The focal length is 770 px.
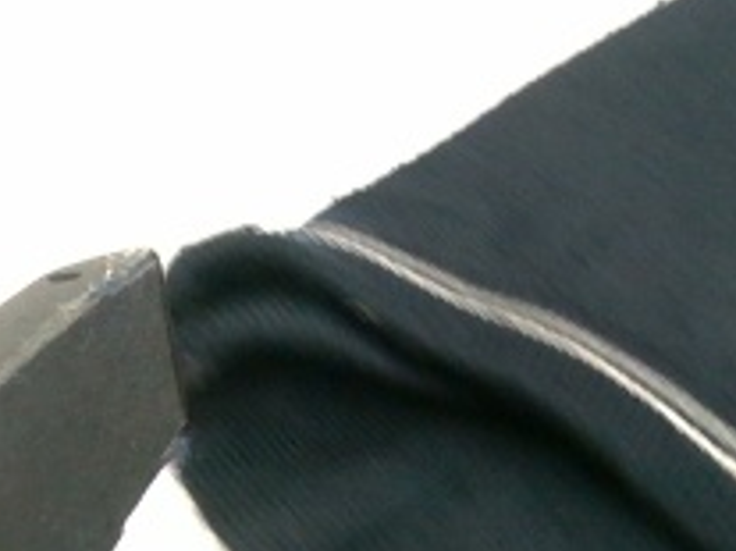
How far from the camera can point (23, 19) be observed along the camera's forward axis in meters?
0.237

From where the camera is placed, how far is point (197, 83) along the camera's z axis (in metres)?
0.218

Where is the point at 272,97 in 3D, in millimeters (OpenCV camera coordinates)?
(-24, -46, 213)

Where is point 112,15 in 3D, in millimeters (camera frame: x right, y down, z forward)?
(-70, -73, 236)

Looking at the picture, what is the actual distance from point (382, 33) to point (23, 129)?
0.097 meters

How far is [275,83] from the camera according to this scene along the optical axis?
21.6 centimetres

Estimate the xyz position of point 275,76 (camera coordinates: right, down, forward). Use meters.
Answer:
(-0.024, -0.053, 0.218)

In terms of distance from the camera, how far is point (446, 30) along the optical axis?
228mm

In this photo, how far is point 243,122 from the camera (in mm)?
208

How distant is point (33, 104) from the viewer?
21.5 cm

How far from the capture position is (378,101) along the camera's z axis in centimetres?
21.1

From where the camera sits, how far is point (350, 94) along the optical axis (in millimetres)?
212

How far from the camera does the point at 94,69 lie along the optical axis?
0.222 meters
